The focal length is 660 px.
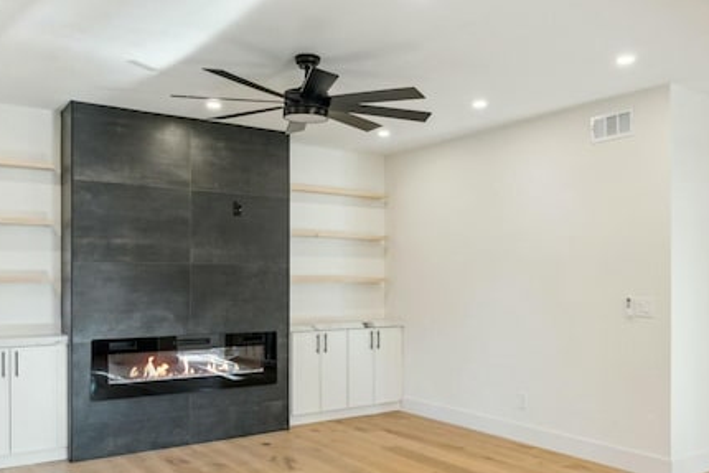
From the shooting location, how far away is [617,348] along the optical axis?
4.83 m

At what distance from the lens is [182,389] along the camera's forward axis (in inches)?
218

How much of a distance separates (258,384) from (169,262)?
4.50ft

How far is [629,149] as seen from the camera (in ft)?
15.9

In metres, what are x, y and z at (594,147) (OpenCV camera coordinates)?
(1.85, -0.68, 5.07)

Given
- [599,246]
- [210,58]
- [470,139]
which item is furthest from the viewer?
[470,139]

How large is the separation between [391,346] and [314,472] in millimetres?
2326

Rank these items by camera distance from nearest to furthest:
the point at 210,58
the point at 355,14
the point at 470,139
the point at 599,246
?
the point at 355,14
the point at 210,58
the point at 599,246
the point at 470,139

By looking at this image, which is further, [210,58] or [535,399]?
[535,399]

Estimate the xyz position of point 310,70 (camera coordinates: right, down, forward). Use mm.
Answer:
(-254, -971, 3915)

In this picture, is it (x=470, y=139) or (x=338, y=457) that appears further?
(x=470, y=139)

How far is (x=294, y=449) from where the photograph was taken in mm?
5343

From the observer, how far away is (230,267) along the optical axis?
5859 mm

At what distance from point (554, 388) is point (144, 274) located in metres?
3.47

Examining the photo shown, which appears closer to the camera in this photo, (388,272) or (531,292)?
(531,292)

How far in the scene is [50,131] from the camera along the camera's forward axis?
550 centimetres

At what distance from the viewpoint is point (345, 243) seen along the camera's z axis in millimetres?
7061

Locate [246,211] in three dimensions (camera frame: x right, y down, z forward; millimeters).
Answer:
(-974, -219, 5984)

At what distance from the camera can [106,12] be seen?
11.5 ft

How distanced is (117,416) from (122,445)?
24cm

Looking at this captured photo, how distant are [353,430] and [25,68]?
3924 mm

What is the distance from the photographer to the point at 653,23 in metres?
3.53

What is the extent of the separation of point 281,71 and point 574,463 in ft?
11.7
